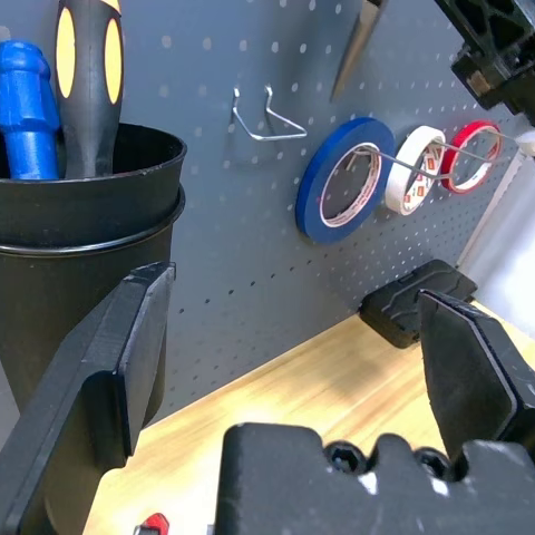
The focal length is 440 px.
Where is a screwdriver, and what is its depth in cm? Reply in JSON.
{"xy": [88, 38], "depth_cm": 16.3}
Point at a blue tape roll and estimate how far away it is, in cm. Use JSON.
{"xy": [363, 133], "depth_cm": 36.4}
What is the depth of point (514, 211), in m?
0.94
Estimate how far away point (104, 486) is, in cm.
37.7
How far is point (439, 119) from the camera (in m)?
0.46
